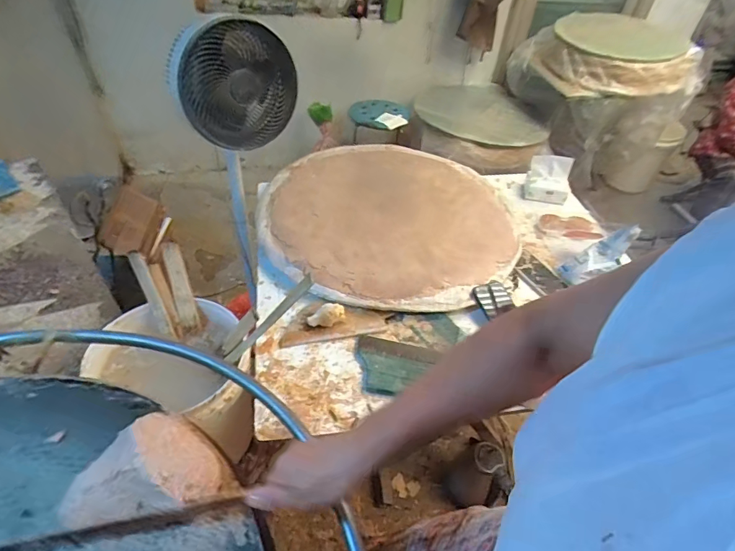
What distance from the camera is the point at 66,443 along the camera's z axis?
0.494m

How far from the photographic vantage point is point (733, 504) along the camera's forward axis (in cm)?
19.0

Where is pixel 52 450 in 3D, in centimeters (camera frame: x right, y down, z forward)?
(-35.6, 19.8, 48.7)

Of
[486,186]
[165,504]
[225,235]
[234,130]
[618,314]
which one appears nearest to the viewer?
[618,314]

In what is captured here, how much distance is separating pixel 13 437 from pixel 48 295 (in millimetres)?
459

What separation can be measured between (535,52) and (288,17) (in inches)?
49.76

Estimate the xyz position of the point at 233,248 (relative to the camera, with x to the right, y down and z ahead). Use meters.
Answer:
(-0.633, -0.128, 2.043)

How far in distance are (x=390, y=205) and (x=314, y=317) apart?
1.347ft

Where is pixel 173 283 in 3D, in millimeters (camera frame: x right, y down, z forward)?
(-395, 16, 878)

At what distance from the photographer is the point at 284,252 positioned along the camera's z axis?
3.275 feet

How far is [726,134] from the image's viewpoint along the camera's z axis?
2044 mm

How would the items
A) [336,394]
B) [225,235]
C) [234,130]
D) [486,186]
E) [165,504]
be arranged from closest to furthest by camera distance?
[165,504] → [336,394] → [234,130] → [486,186] → [225,235]

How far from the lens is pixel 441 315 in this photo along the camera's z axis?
91.7 centimetres

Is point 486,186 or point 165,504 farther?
point 486,186

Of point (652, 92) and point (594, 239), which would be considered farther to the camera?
point (652, 92)

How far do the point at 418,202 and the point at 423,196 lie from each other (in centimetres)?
3.0

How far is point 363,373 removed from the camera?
823 mm

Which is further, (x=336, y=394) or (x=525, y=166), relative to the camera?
(x=525, y=166)

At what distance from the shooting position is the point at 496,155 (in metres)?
2.041

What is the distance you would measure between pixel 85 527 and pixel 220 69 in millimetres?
899

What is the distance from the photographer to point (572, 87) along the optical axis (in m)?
2.067

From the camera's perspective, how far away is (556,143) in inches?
84.17

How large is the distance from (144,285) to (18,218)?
0.778 feet
